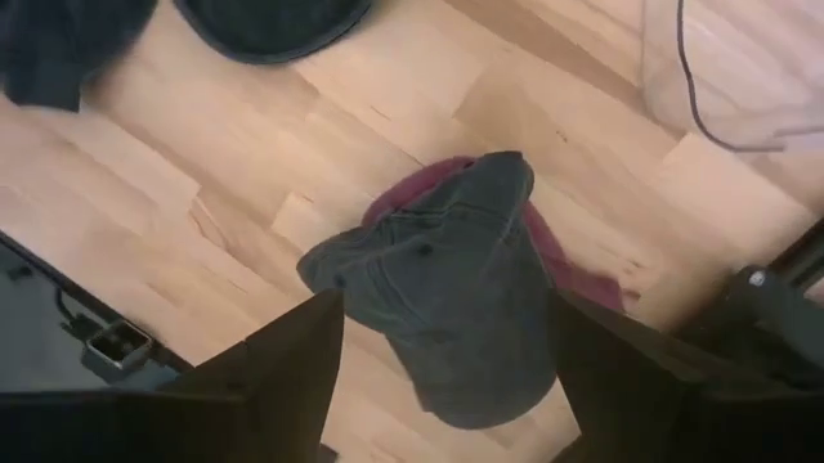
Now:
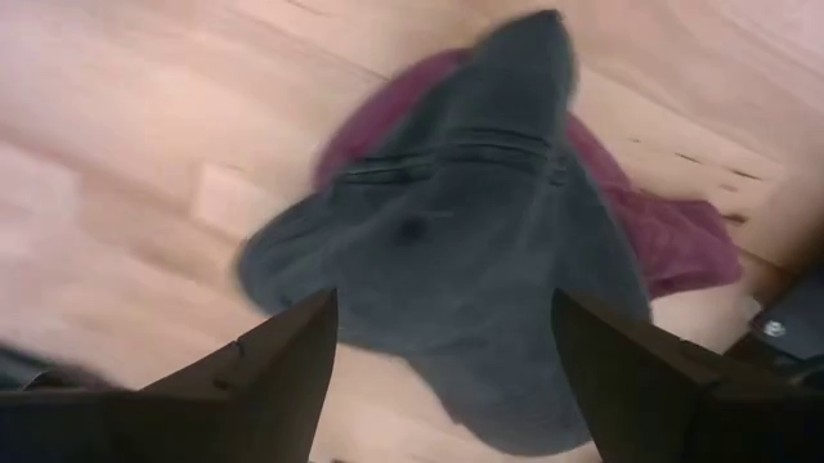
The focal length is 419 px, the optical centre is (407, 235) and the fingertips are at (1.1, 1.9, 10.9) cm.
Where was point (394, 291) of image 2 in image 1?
[406, 285]
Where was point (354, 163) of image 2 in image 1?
[393, 211]
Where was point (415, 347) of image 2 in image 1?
[401, 332]
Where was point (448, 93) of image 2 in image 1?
[457, 182]
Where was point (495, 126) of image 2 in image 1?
[481, 205]
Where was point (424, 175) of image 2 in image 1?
[435, 224]
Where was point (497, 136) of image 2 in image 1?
[481, 211]
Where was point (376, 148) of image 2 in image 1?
[410, 205]
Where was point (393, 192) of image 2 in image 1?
[415, 231]
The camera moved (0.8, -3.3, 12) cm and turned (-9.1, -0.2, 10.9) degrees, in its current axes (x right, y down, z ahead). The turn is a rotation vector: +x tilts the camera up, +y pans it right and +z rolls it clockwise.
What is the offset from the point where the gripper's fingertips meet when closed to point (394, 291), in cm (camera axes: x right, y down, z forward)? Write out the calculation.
Same point in image 1: (406, 285)
Lens distortion: small
Corrected for the turn = (406, 285) rotated by (9.1, 0.2, -10.9) degrees = (411, 218)
Shift in y = 218 - 291 = -73 px
Pixels from centre = 218 - 235 = -17 px
Depth = (focal length * move down - pixels from centre * move ahead) / shift = (419 * (-3.3) - (-17) * 12) / (-73) = (-1382.7 - (-204)) / (-73) = -1178.7 / (-73) = 16.1 cm
Right of the camera = (x - centre x) * depth / focal length = (394 - 407) * 16.1 / 419 = -0.5 cm
Down from the camera = (y - centre y) * depth / focal length = (291 - 235) * 16.1 / 419 = 2.2 cm
From the fingertips = (right, down, depth) - fingertips = (-0.5, 2.2, 16.1) - (1.1, 1.9, 10.9) = (-1.6, 0.3, 5.2) cm
If I closed now, would that point be between the fingertips? no
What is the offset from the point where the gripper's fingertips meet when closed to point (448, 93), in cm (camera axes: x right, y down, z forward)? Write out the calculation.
Same point in image 1: (457, 182)
Lens distortion: small
Corrected for the turn = (457, 182) rotated by (9.1, 0.2, -10.9) degrees = (442, 104)
Shift in y = 104 - 93 = 11 px
Pixels from centre = 104 - 235 = -131 px
Depth = (focal length * move down - pixels from centre * move ahead) / shift = (419 * (-3.3) - (-131) * 12) / 11 = (-1382.7 - (-1572)) / 11 = 189.3 / 11 = 17.2 cm
Right of the camera = (x - centre x) * depth / focal length = (448 - 407) * 17.2 / 419 = 1.7 cm
Down from the camera = (y - centre y) * depth / focal length = (93 - 235) * 17.2 / 419 = -5.8 cm
From the fingertips = (right, down, depth) - fingertips = (1.7, -5.8, 17.2) - (1.1, 1.9, 10.9) = (0.6, -7.7, 6.3) cm
If I closed now, would that point be between the fingertips? no
